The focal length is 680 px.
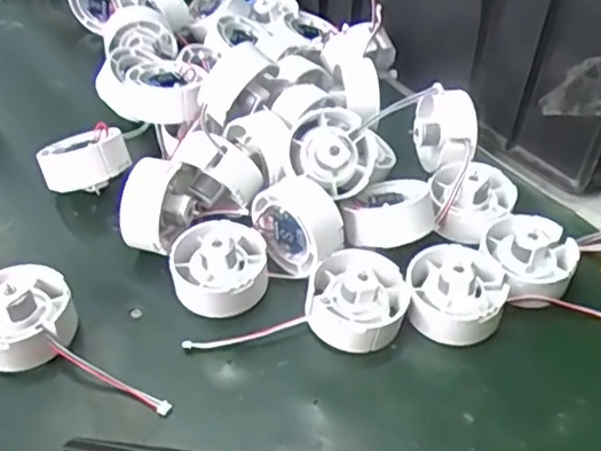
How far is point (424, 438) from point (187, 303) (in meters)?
0.147

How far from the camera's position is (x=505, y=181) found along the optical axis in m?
0.442

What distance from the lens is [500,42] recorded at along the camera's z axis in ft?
1.521

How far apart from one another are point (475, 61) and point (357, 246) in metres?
0.168

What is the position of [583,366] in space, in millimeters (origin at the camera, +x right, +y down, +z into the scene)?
(152, 76, 364)

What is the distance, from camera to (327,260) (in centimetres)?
38.3

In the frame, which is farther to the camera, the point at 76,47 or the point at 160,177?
the point at 76,47

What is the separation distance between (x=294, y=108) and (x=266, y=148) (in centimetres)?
3.9

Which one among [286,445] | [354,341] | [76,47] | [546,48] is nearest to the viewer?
[286,445]

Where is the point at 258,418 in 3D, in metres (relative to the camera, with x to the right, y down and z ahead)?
(-0.021, 0.095, 0.334)

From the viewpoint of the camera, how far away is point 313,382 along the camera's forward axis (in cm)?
35.1

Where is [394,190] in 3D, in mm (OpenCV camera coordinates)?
(58, -21, 416)

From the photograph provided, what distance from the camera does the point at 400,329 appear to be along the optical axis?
371 mm

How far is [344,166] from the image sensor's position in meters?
0.412

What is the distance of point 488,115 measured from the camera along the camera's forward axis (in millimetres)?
488

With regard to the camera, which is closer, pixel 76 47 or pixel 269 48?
pixel 269 48

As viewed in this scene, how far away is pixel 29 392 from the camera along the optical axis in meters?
0.348

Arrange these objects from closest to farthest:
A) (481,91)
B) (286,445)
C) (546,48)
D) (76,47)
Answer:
1. (286,445)
2. (546,48)
3. (481,91)
4. (76,47)

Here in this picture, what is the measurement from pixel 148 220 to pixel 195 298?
0.052 m

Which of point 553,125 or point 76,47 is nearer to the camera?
point 553,125

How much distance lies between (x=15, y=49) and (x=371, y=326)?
1.426 ft

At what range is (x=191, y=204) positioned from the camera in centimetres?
40.1

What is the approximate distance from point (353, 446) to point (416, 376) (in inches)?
2.20
